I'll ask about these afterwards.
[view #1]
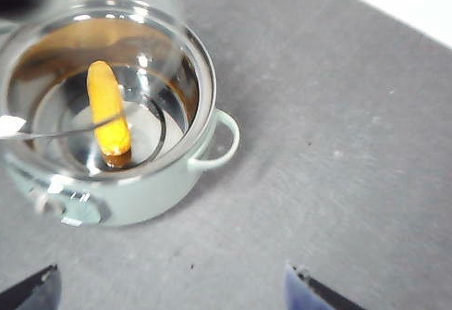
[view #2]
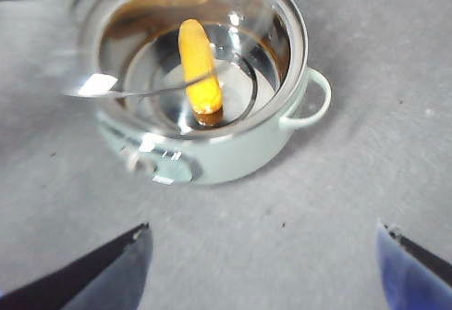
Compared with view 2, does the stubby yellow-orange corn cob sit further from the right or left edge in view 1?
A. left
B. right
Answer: B.
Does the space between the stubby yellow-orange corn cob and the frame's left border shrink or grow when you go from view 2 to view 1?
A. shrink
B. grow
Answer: A.
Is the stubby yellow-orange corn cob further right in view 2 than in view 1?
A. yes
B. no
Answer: A.
